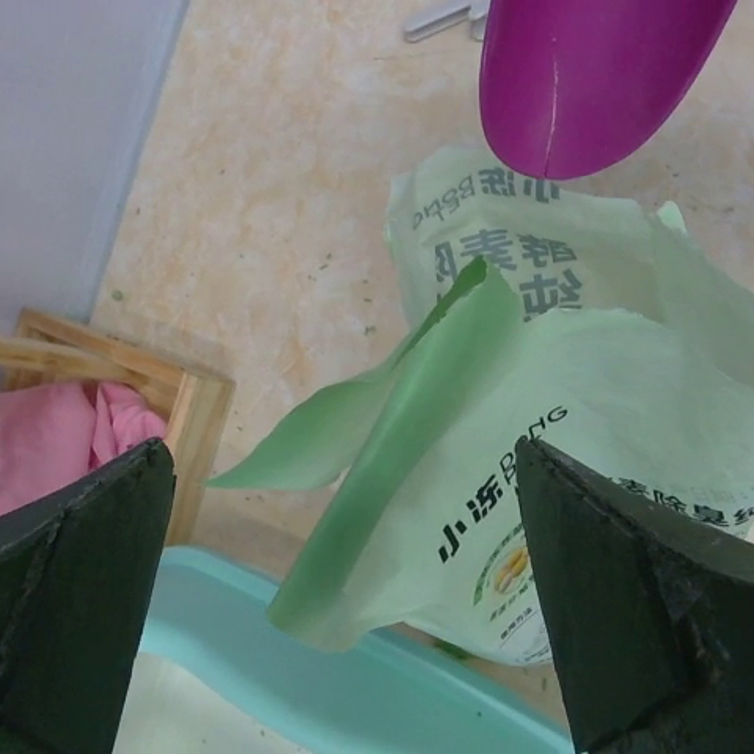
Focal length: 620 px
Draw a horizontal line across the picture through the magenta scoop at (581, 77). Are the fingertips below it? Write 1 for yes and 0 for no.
1
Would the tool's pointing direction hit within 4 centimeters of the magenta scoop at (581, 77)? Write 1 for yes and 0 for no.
0
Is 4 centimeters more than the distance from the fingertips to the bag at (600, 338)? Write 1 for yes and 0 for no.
0
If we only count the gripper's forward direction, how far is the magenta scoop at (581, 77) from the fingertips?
8.8 centimeters
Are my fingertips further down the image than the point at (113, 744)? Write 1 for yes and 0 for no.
0
